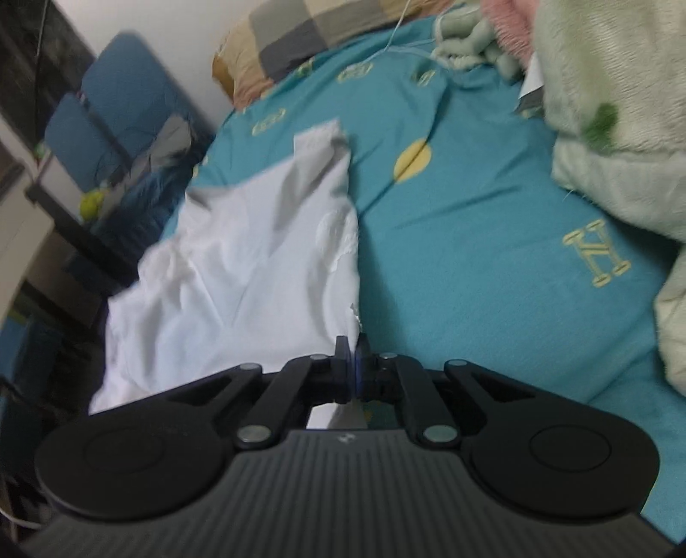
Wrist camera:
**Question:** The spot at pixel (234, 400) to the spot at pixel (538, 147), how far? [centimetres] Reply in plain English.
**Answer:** approx 30.8 centimeters

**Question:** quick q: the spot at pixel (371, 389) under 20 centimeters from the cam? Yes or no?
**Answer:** Yes

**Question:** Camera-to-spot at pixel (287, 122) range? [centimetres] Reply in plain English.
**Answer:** It's roughly 49.2 centimeters from the lens.

